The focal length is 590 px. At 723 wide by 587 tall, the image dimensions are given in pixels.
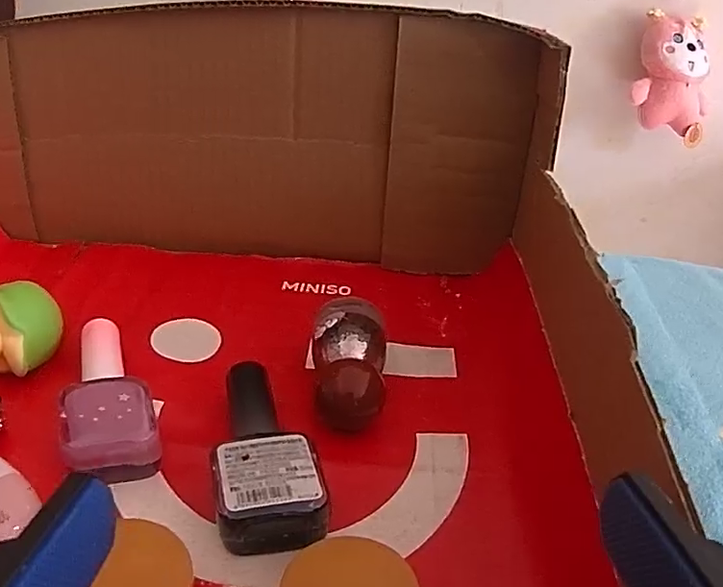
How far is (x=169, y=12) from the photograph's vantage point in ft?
0.827

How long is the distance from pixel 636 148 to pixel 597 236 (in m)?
0.214

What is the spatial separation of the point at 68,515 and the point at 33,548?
1.2 centimetres

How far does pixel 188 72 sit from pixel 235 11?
3.9 centimetres

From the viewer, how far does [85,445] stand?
172mm

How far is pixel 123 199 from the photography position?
1.008 ft

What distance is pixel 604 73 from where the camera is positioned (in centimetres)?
101.8

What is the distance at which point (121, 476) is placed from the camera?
18.0cm

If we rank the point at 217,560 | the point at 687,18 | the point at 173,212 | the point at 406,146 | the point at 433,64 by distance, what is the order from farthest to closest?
the point at 687,18 → the point at 173,212 → the point at 406,146 → the point at 433,64 → the point at 217,560

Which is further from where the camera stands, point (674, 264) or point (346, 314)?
point (674, 264)

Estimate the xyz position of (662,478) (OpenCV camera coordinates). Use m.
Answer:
(0.068, 0.041, 0.116)

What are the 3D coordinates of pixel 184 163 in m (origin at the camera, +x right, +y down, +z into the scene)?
(-0.093, -0.069, 0.295)

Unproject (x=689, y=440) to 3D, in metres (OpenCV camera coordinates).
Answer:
(0.144, 0.064, 0.224)

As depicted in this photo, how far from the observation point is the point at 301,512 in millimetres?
160

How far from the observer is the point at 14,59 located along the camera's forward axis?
0.265m

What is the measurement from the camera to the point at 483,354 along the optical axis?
0.849 feet

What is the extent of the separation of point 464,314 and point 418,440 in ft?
0.291

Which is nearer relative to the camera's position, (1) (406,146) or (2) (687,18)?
(1) (406,146)

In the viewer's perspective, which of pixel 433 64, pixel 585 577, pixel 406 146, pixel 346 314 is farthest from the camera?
pixel 406 146

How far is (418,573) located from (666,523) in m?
0.100

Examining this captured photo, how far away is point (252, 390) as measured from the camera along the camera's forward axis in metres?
0.207

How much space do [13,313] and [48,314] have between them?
0.66 inches

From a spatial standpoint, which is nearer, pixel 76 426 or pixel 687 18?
pixel 76 426
